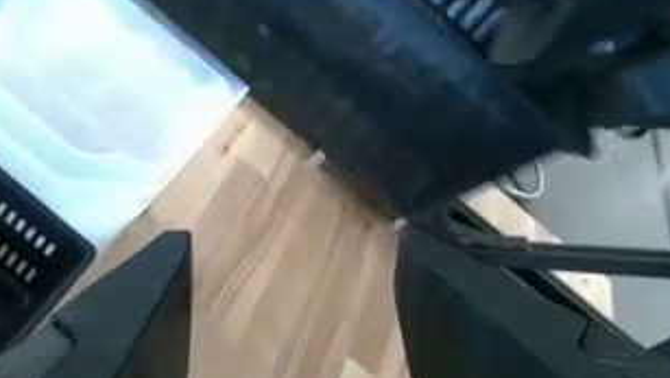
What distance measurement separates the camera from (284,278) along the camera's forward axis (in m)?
0.604

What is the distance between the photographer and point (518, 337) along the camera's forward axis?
76 millimetres

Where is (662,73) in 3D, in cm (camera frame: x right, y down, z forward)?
(9.8, -3.5, 22.6)

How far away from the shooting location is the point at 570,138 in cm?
23.3

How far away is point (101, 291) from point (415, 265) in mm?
42

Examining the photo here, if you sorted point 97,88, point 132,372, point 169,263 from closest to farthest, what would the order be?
point 132,372, point 169,263, point 97,88

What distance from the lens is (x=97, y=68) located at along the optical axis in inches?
20.57

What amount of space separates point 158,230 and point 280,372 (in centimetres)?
14.3

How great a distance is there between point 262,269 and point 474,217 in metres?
0.312

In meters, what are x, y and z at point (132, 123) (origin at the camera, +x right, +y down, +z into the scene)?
(-0.157, -0.050, 0.530)

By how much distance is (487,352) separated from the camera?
0.081 m

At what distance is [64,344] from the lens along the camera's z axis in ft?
0.220

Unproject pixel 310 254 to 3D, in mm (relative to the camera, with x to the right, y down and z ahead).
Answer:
(-24, 58, 641)

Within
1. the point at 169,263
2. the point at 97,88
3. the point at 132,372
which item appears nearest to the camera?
the point at 132,372

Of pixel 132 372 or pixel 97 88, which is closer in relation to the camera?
pixel 132 372

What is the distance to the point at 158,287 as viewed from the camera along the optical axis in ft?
0.269

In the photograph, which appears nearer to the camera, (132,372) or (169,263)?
(132,372)

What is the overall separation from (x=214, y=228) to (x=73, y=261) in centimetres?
22.1

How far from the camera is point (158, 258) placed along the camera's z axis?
0.301ft

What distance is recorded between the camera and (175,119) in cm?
52.1

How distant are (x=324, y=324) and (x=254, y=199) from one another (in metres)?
0.126
